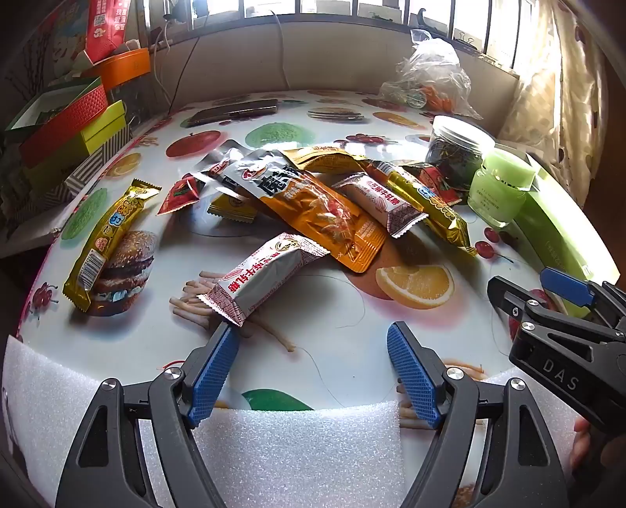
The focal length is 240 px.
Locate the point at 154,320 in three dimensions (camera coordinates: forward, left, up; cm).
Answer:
(12.3, 9.7, -3.6)

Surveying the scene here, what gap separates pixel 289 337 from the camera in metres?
0.121

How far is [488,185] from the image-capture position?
15.9cm

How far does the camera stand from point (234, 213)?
168mm

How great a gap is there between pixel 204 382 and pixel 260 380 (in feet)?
0.133

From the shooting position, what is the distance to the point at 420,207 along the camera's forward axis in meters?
0.159

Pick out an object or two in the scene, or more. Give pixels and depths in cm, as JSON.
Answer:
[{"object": "white bar", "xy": [262, 281], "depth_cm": 12.3}, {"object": "snacks", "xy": [313, 203], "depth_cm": 15.9}, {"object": "orange pouch", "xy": [328, 218], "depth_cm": 15.7}, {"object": "gold bar", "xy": [105, 238], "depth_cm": 14.0}]

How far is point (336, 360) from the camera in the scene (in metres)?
0.113

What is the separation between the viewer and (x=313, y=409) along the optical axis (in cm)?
9.8

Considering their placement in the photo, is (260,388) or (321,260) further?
(321,260)

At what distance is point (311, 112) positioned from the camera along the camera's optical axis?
1.117 ft

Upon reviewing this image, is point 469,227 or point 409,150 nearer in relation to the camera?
point 469,227

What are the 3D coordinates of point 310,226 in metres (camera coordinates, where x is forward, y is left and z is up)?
(0.153, 0.001, 0.023)

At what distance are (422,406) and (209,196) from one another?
0.696 feet

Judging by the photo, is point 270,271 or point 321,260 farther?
point 321,260

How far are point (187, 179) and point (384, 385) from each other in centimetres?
20.5

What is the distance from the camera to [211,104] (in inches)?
16.92

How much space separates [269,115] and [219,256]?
11.87 inches
